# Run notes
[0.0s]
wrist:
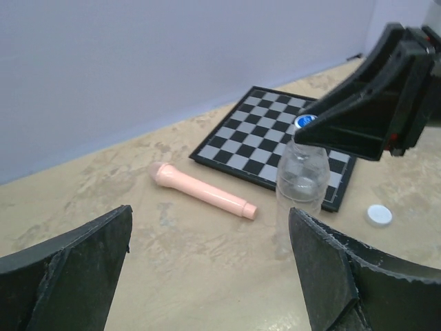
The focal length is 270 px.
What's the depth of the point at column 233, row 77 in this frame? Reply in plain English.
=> I'd say 0.741 m.
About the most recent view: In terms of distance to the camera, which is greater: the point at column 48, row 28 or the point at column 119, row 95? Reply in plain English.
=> It's the point at column 119, row 95.
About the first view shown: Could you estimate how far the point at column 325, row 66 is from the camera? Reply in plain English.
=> About 0.849 m.
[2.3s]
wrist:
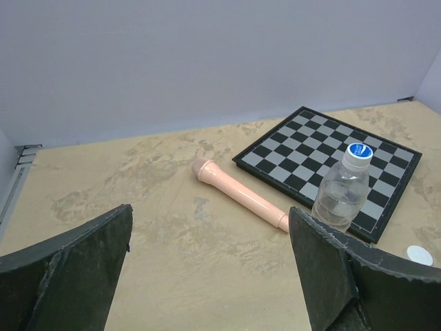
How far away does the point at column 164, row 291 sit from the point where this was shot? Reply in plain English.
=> Roughly 0.399 m.
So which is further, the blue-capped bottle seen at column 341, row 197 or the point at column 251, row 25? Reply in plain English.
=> The point at column 251, row 25, it's more distant.
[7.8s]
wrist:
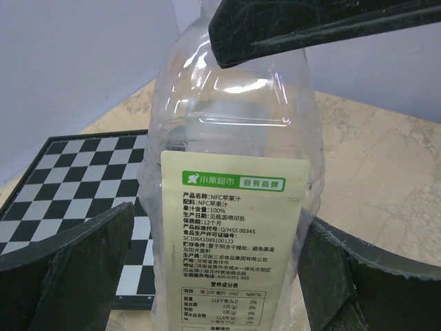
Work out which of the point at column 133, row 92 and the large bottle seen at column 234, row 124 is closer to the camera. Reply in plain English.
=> Going with the large bottle seen at column 234, row 124.
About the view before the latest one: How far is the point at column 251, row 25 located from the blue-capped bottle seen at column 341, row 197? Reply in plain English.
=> ~0.456 m
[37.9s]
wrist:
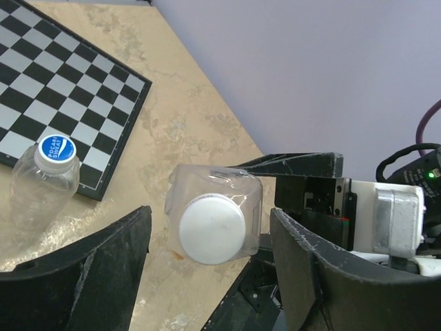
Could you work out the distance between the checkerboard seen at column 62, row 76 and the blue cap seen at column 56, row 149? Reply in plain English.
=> I get 0.320 m.
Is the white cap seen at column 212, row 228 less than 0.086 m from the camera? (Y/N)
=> N
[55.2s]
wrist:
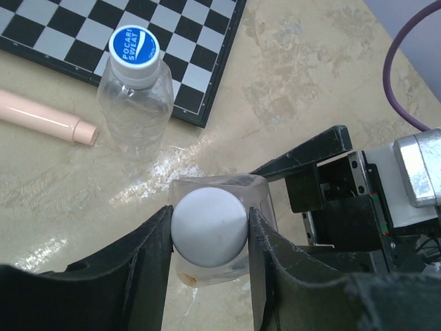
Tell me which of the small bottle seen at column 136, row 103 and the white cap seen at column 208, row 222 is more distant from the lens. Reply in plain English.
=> The small bottle, by depth.
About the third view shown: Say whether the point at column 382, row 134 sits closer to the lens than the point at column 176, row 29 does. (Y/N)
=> Y
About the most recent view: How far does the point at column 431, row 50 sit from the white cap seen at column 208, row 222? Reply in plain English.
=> Looks like 0.662 m.
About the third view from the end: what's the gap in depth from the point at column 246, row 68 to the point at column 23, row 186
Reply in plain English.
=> 0.355 m farther.
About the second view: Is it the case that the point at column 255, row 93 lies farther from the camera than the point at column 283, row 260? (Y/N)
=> Y
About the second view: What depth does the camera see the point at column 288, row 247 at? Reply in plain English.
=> It's roughly 0.457 m from the lens.
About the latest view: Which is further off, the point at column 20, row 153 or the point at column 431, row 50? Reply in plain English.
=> Looks like the point at column 431, row 50.
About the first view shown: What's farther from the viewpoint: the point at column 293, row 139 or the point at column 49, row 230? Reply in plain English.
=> That's the point at column 49, row 230.
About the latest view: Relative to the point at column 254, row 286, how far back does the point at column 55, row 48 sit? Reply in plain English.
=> By about 0.223 m.
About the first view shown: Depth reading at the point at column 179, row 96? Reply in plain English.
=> About 0.704 m.
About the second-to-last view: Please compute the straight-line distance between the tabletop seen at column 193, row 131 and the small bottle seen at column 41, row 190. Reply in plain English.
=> approx 0.431 m
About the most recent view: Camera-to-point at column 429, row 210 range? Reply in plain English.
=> About 0.162 m.
